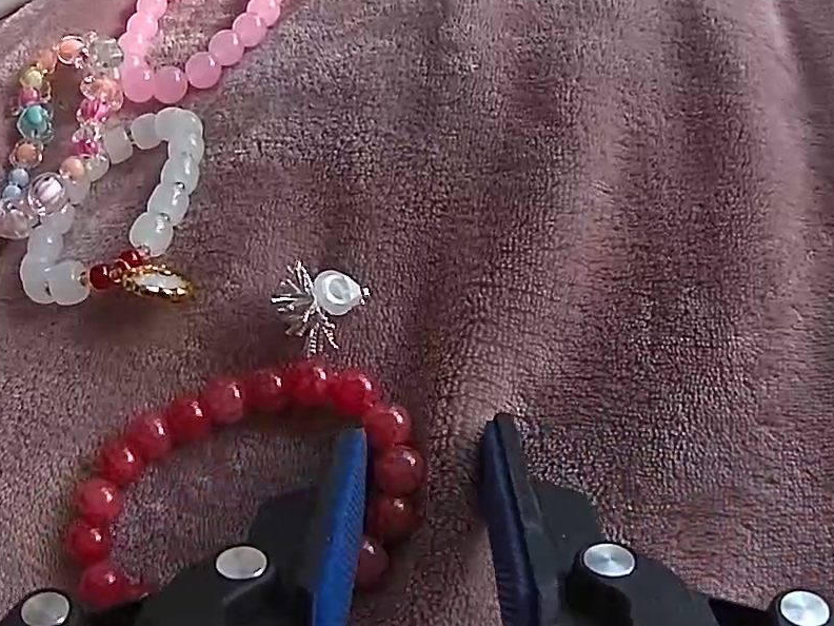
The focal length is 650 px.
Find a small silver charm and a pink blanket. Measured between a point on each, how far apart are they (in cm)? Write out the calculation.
Small silver charm: pixel (308, 301), depth ≈ 14.0 cm
Pink blanket: pixel (717, 154), depth ≈ 15.3 cm
Gap in the image plane ≈ 10.7 cm
Depth gap = 15.3 - 14.0 = 1.3 cm
Distance = sqrt(gap in the image plane^2 + depth gap^2) = sqrt(10.7^2 + 1.3^2) = 10.8 cm
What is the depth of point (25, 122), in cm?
18.4
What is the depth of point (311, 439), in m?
0.13
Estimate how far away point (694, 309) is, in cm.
13.2
